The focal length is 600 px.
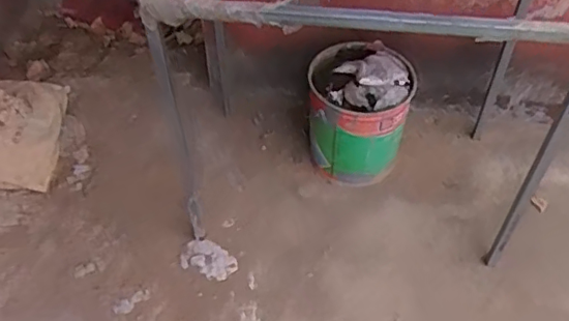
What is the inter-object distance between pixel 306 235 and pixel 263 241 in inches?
5.03

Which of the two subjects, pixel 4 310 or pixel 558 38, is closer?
pixel 558 38

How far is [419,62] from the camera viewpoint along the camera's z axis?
202.0cm

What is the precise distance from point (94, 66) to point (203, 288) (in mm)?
1166

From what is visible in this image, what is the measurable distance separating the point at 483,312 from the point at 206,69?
1279 millimetres

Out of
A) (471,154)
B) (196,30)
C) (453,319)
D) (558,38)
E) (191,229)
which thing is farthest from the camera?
(196,30)

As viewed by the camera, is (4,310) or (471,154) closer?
(4,310)

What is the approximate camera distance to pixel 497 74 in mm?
1853

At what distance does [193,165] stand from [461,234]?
842 mm

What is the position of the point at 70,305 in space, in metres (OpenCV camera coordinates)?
(-0.585, 0.398, 1.636)

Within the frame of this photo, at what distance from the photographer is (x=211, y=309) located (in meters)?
1.596

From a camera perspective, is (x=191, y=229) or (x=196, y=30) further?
(x=196, y=30)

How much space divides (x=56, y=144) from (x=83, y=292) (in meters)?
0.547

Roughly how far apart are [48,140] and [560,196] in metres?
1.607

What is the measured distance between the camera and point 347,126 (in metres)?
1.673

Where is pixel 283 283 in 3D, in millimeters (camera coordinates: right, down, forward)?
(-1, 339, 1653)

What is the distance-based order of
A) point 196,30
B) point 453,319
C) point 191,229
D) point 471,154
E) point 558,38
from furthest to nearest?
point 196,30 → point 471,154 → point 191,229 → point 453,319 → point 558,38

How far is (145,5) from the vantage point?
1141mm

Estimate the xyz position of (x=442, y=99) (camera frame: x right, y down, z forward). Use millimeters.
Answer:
(558, -214, 2107)

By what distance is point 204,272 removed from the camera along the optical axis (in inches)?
65.94

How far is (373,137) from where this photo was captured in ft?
5.626

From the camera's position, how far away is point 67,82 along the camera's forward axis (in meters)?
2.235

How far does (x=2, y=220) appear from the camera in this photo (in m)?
1.809
